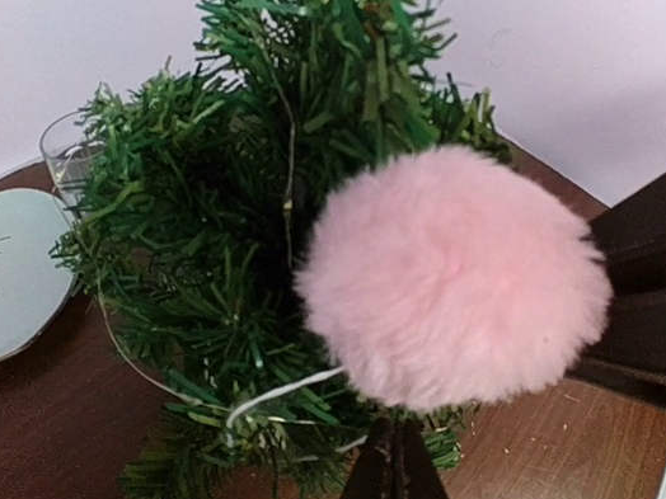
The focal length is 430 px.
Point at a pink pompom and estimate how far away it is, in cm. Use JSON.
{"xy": [454, 286], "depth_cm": 6.1}
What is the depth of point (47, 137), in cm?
29.2
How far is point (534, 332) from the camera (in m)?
0.062
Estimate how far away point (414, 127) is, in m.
0.086
